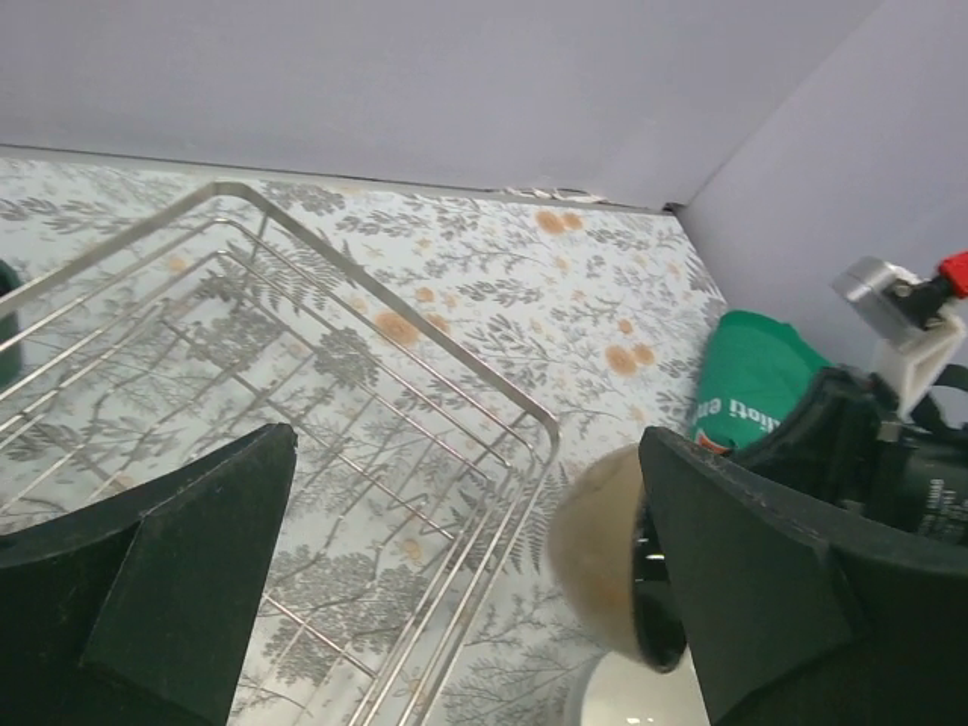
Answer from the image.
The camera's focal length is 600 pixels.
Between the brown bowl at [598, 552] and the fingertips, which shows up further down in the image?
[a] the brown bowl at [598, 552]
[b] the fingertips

[a]

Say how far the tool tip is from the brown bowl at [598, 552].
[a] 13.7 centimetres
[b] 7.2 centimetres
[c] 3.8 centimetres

[a]

